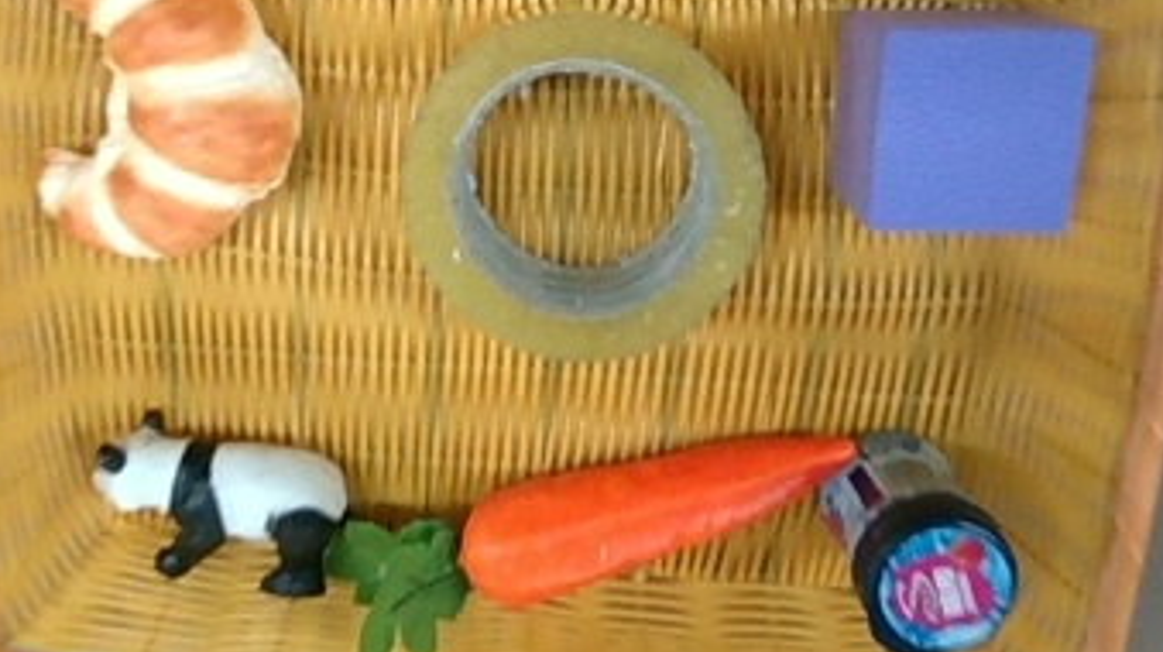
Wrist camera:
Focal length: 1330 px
Query: Starting at the tape and applying the offset to the croissant twice, on which side of the croissant do you land, left or right?
Result: left
Query: With x set to the tape's center column, would img[:, x:] contain the croissant's center?
Result: no
Query: Would you advise leaving a bigger empty area for the basket at (1027, 351) than for the tape on a desk?
Result: yes
Query: Which of the tape or the croissant survives longer if the picture is cropped upward from its bottom?
Result: the croissant
